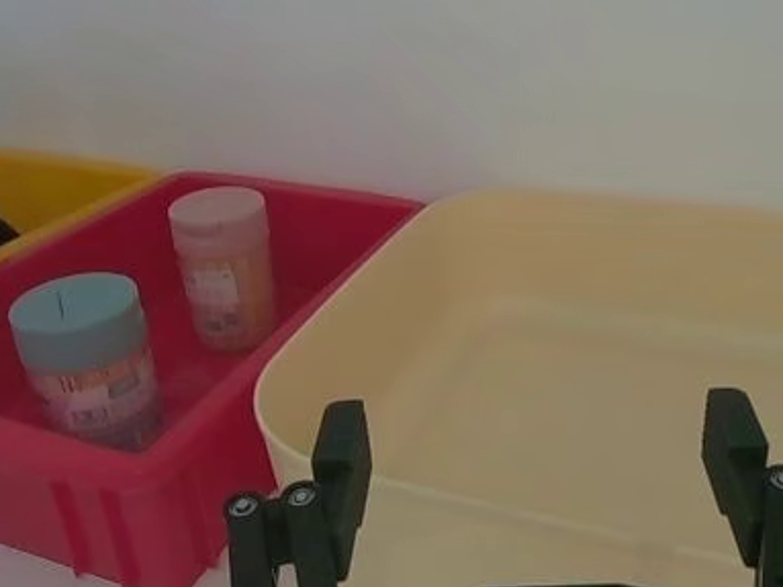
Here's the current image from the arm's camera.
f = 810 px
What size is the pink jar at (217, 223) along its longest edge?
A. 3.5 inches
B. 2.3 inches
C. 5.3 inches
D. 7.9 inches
A
